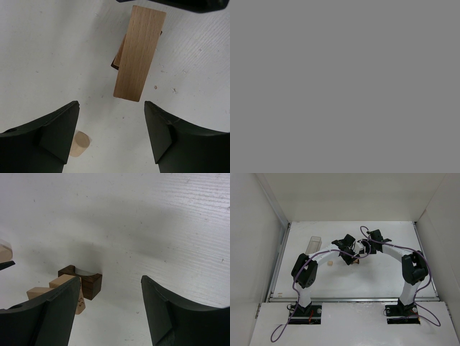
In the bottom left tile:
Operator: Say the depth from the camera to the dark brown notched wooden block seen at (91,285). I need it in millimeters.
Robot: I'd say 193 mm.
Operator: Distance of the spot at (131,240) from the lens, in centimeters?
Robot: Around 18.4 cm.
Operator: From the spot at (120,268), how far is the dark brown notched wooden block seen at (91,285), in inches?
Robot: Best guess: 1.8 in.
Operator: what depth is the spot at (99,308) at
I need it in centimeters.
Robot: I'd estimate 23.8 cm.
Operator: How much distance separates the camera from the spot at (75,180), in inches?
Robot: About 7.4 in.
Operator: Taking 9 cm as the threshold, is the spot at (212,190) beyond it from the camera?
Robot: Yes.
